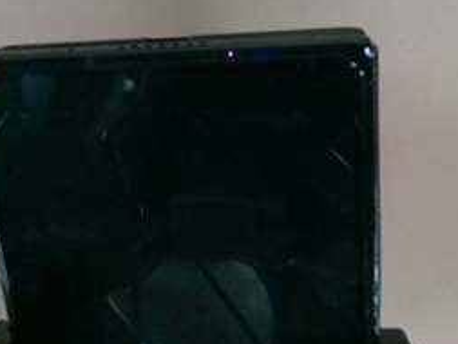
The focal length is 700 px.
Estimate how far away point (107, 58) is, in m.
0.12
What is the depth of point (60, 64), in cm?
12.1
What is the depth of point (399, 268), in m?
0.34
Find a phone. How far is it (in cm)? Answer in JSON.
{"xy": [180, 185], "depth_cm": 12.6}
